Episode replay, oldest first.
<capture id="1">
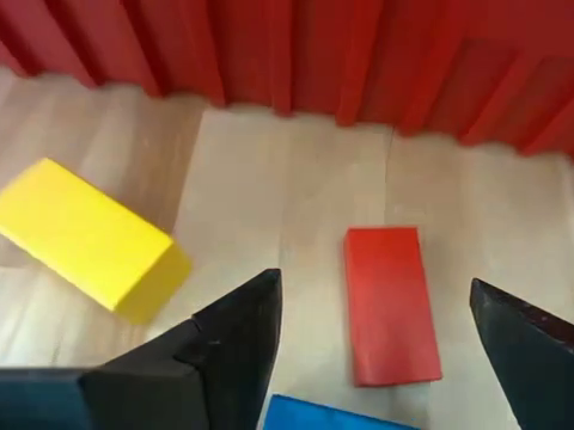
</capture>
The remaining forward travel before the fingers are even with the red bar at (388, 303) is 3 cm.
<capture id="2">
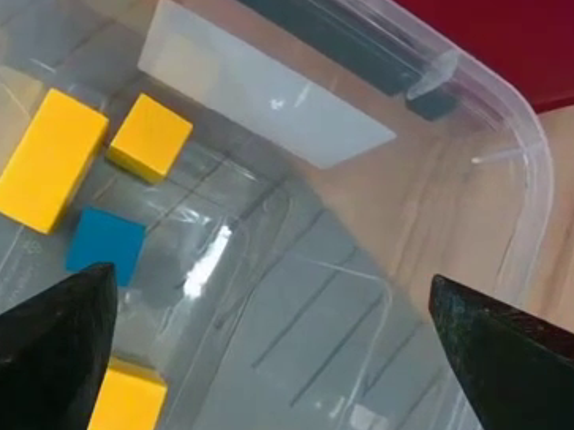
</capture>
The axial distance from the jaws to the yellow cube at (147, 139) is 15 cm.
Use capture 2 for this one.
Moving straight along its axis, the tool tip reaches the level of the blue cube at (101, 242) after 13 cm.
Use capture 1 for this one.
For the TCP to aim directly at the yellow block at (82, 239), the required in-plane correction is 10 cm left and 0 cm up.
